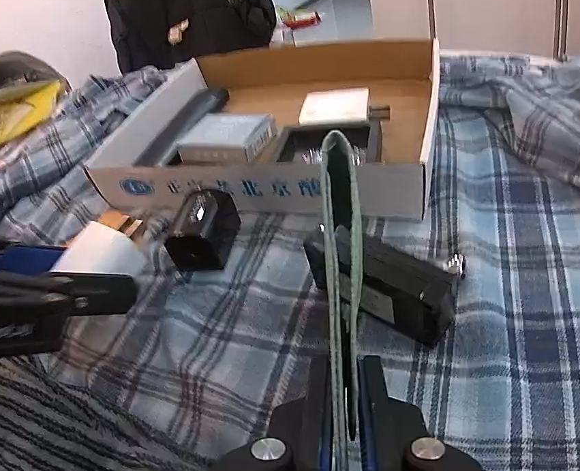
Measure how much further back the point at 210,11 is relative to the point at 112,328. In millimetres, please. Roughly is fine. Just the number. 1136
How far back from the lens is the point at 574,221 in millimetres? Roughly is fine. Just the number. 199
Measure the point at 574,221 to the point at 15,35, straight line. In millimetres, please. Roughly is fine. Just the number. 2010
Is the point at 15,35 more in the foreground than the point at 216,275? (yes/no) no
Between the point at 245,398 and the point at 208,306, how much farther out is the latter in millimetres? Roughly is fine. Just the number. 40
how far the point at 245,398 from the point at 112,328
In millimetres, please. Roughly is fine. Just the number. 98
